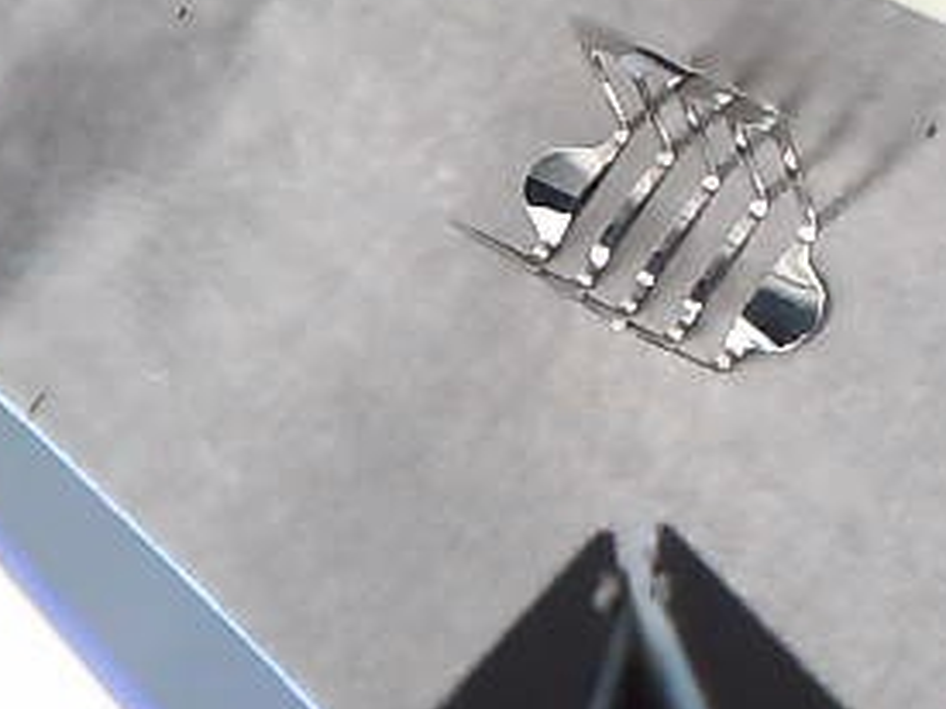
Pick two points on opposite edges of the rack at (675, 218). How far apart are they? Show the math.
Physical span ≈ 8.6 cm
Edges: (616, 324), (753, 93)
Span in pixels = √((753 − 616)² + (324 − 93)²) = 269 px
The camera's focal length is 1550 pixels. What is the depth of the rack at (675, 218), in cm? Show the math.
Distance = focal length × physical span ÷ span in pixels = 1550 × 8.6 ÷ 269 = 49.6 cm
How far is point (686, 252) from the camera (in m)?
0.486
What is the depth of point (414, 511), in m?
0.489
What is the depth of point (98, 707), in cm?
51.0
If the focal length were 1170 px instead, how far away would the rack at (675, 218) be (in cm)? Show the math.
Distance = focal length × physical span ÷ span in pixels = 1170 × 8.6 ÷ 269 = 37.4 cm
